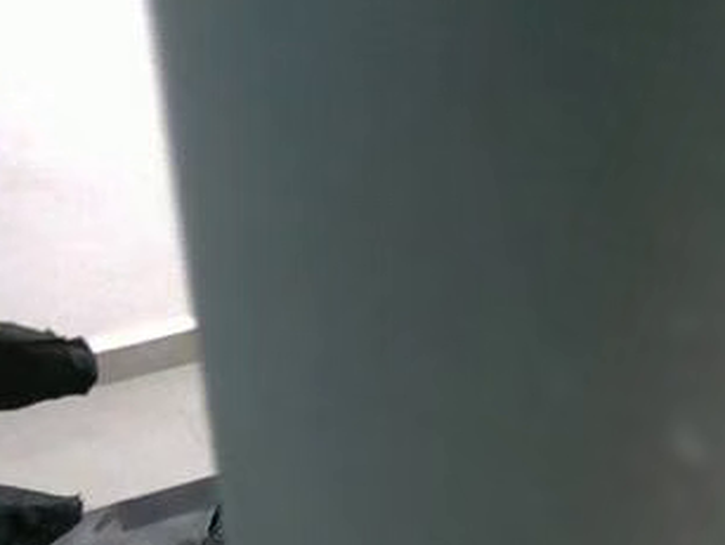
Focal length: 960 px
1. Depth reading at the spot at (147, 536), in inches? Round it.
14 in
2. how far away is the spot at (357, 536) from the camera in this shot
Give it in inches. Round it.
2 in
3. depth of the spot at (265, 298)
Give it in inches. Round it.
2 in
